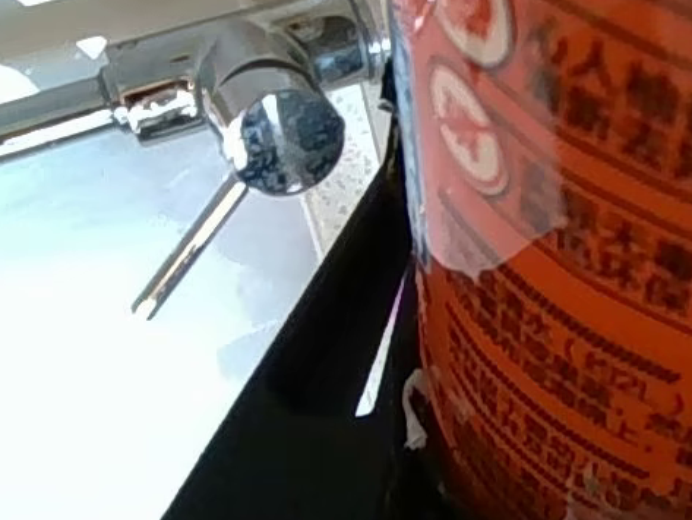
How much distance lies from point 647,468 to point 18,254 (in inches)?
19.72

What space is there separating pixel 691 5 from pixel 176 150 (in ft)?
1.610

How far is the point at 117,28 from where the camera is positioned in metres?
0.472

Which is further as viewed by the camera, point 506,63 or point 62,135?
point 62,135

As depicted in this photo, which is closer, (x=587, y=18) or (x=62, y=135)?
(x=587, y=18)

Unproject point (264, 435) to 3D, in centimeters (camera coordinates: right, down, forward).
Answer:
(-0.6, 1.3, 7.6)

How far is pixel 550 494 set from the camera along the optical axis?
65mm

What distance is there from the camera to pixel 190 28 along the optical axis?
0.411 metres

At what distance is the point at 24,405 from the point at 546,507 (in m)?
0.546

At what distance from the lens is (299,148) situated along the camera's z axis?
37.0 cm

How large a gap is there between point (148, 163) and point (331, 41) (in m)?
0.144

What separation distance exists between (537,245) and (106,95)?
0.379 meters

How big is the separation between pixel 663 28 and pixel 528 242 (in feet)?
0.053

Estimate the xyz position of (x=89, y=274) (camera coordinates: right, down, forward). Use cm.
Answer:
(-12.9, 0.6, 54.3)

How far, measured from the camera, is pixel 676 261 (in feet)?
0.151

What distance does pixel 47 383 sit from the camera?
0.573m

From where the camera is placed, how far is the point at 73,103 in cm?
41.2

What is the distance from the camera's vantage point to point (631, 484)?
0.059 metres

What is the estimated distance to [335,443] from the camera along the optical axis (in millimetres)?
75

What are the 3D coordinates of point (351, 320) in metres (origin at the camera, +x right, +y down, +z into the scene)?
(0.001, 0.005, 0.086)
